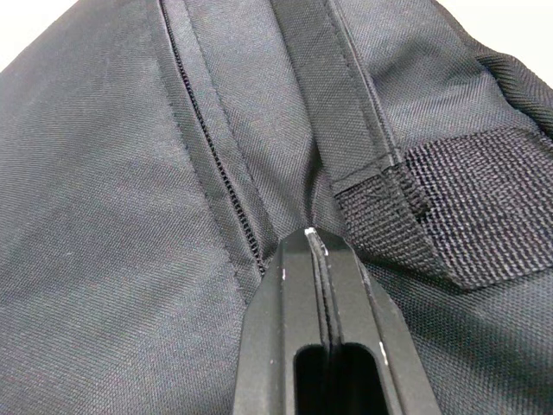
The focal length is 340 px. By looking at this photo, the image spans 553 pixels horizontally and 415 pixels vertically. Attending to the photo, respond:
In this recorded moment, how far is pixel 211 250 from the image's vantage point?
4.00 inches

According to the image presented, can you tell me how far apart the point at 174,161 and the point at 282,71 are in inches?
1.80

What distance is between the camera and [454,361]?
0.244ft

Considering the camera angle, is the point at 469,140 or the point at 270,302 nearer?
the point at 270,302

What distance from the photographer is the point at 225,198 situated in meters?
0.10

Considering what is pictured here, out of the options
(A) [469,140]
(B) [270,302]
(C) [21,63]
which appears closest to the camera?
(B) [270,302]

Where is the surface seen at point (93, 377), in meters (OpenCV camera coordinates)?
(-0.049, 0.046, 0.091)

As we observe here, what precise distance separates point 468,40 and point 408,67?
0.02 meters

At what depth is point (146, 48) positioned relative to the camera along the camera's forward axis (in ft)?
0.41

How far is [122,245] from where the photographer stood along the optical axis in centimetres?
10.7

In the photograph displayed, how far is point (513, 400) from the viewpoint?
0.236 ft

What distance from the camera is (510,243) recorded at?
7.9 centimetres

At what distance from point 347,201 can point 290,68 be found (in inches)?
2.05

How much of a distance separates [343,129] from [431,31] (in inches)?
1.82

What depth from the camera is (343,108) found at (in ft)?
0.31

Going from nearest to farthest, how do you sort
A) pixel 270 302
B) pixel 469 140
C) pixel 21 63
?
pixel 270 302, pixel 469 140, pixel 21 63

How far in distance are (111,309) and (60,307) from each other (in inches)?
0.54

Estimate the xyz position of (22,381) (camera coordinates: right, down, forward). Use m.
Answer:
(-0.067, 0.046, 0.089)

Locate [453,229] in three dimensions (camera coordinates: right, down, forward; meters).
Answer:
(0.042, 0.006, 0.080)

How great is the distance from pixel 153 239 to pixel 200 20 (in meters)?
0.08

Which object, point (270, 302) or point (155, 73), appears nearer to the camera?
point (270, 302)

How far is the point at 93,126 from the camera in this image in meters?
0.12
